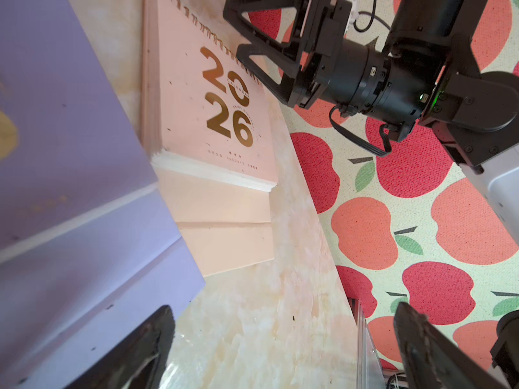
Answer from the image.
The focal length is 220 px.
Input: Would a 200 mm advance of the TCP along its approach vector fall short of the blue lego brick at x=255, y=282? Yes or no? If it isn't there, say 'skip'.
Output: skip
